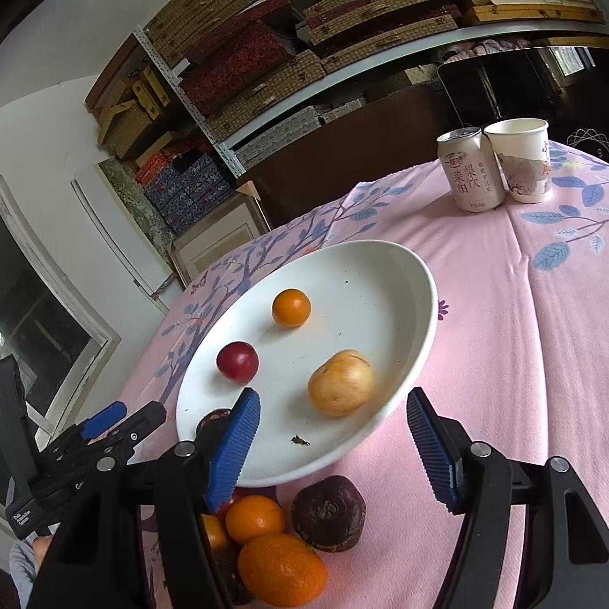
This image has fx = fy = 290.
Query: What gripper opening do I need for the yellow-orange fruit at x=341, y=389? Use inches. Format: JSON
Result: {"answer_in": 1.6}
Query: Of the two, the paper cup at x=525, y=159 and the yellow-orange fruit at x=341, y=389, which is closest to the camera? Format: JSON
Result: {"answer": "yellow-orange fruit"}
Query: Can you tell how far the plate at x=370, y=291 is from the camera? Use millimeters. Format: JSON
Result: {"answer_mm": 266}
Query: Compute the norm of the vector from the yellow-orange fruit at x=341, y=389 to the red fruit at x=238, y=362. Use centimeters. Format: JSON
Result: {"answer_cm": 11.8}
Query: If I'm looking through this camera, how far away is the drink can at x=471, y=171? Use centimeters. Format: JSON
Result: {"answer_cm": 24.7}
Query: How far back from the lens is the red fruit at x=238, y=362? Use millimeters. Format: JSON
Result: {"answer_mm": 239}
